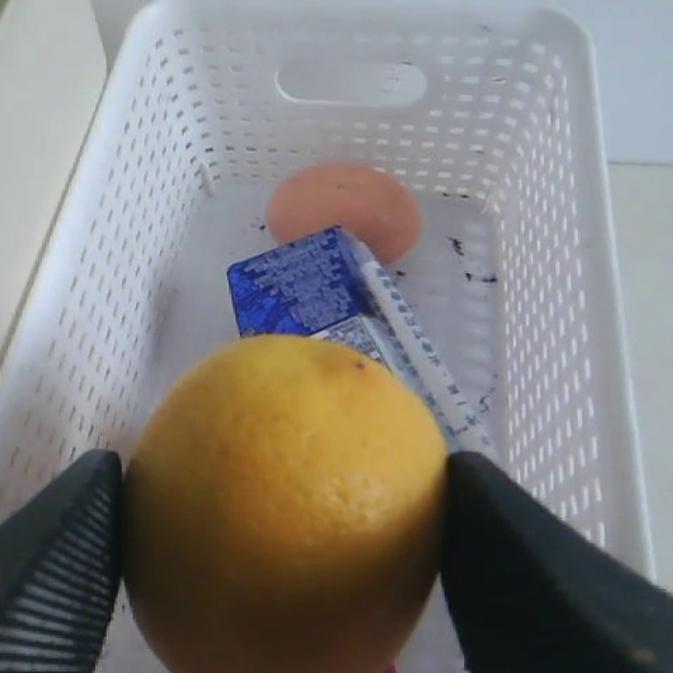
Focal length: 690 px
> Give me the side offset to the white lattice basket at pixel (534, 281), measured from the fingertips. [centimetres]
8.1 to the right
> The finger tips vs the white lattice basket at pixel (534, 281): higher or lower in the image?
lower
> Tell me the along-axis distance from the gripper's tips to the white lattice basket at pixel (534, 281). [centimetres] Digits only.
10.9
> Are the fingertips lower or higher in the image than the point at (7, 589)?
higher
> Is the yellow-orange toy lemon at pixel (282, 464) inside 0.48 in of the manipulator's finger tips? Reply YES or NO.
NO
